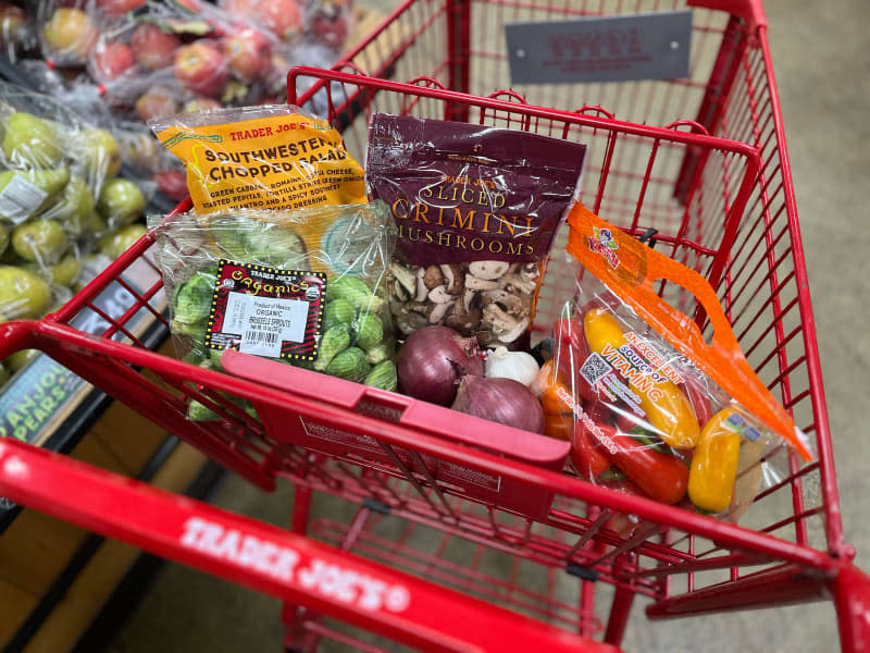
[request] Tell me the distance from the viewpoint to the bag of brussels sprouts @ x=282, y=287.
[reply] 607 mm
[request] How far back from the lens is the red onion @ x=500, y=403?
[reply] 590 mm
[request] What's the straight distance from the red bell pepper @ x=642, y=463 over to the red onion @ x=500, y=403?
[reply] 115 mm
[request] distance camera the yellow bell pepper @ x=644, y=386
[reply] 566 mm
